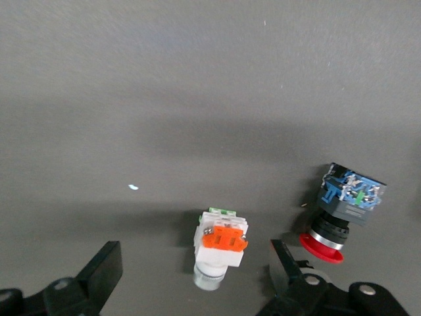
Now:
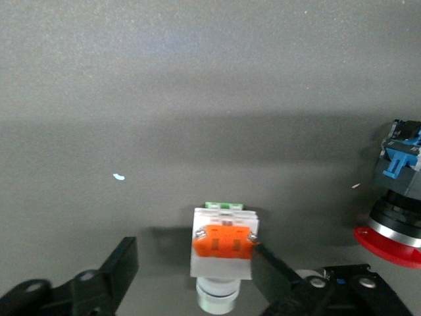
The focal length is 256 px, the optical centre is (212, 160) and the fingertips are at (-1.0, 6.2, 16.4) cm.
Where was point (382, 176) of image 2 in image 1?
[321, 200]
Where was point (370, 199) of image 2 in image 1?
[312, 214]
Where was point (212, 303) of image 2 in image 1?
[205, 281]
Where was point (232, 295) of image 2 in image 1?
[220, 277]
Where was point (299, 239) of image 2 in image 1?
[263, 237]
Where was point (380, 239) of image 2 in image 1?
[315, 243]
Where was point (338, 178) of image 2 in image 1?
[293, 198]
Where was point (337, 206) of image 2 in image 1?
[289, 217]
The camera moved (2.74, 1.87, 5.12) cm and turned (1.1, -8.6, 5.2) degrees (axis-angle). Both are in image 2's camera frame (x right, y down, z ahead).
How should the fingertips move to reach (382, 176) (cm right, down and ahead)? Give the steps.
Match in image 1: (321, 200)
Lens distortion: small
Corrected for the turn = (321, 200) rotated by (-1.1, 8.6, -5.2) degrees = (374, 196)
Parallax in y = 196 - 176 = 20 px
Pixels from centre = 196 - 160 = 36 px
Depth = (focal length · move down - pixels from centre · move ahead) / parallax = (256 · 1.87 - 36 · 5.12) / 20 = (478.72 - 184.32) / 20 = 294.4 / 20 = 14.7 cm
Right of the camera ≈ 9.9 cm
Down from the camera ≈ 0.9 cm
From the fingertips = (right, down, depth) - fingertips = (9.9, 0.9, 14.7) - (-1.0, 6.2, 16.4) = (10.9, -5.3, -1.7) cm
Between the fingers? no
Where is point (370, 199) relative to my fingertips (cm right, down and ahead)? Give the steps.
Match in image 1: (312, 214)
Lens distortion: small
Corrected for the turn = (312, 214) rotated by (-1.1, 8.6, -5.2) degrees = (365, 212)
Parallax in y = 212 - 199 = 13 px
Pixels from centre = 212 - 160 = 52 px
Depth = (focal length · move down - pixels from centre · move ahead) / parallax = (256 · 1.87 - 52 · 5.12) / 13 = (478.72 - 266.24) / 13 = 212.48 / 13 = 16.3 cm
Right of the camera = (x - centre x) · depth / focal length = (370 - 212) · 16.3 / 256 = 10.1 cm
Down from the camera = (y - centre y) · depth / focal length = (199 - 160) · 16.3 / 256 = 2.5 cm
From the fingertips = (right, down, depth) - fingertips = (10.1, 2.5, 16.3) - (-1.0, 6.2, 16.4) = (11.1, -3.7, -0.1) cm
Between the fingers? no
